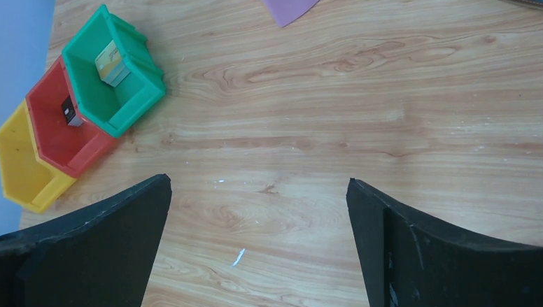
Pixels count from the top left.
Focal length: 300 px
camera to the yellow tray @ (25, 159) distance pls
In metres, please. Depth: 0.586m.
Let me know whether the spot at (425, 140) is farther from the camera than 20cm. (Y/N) Y
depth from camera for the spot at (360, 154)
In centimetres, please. About 34.7cm from the camera.
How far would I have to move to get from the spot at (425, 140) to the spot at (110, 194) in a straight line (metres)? Straight line: 0.501m.
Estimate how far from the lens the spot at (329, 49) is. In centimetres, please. I'd estimate 38.0cm.
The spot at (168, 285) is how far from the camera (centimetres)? 44.4cm or so.
